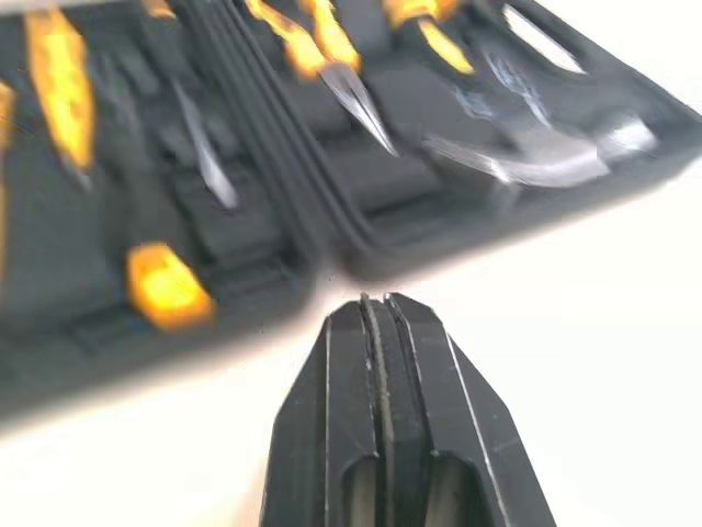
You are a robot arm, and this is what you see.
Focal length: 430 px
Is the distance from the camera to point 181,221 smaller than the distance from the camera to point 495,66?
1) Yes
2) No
1
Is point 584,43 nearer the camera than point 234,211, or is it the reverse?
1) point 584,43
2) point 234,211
2
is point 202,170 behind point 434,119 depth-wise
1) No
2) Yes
1
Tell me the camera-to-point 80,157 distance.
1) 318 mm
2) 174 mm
2
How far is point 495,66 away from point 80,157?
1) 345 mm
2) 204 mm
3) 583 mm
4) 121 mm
2
